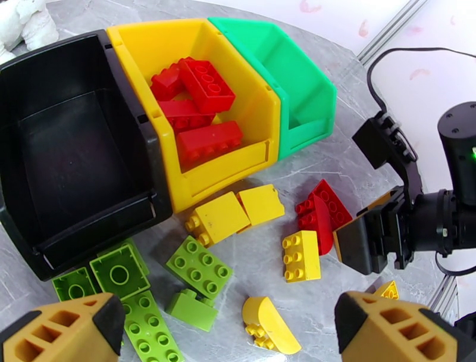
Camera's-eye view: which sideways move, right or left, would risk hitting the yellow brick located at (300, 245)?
right

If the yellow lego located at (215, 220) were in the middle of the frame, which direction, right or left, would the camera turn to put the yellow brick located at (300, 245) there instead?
right

